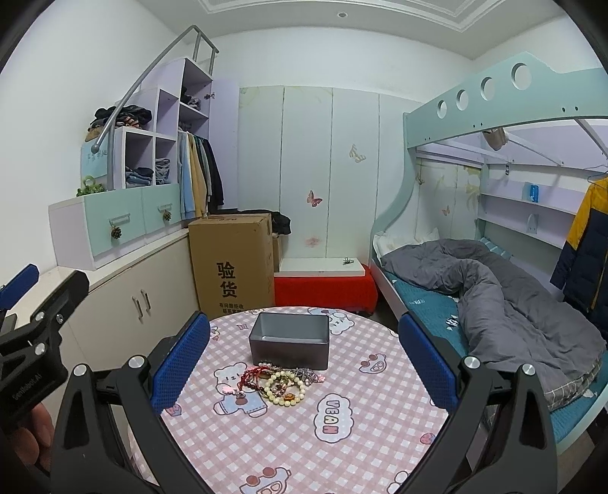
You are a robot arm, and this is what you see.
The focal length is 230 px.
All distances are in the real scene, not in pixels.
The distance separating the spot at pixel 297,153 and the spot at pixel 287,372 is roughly 5.5 ft.
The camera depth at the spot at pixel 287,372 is 1.2 ft.
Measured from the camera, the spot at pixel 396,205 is 6.0 ft away.
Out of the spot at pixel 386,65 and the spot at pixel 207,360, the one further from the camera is the spot at pixel 386,65.
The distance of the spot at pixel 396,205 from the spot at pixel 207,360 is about 5.9 ft.
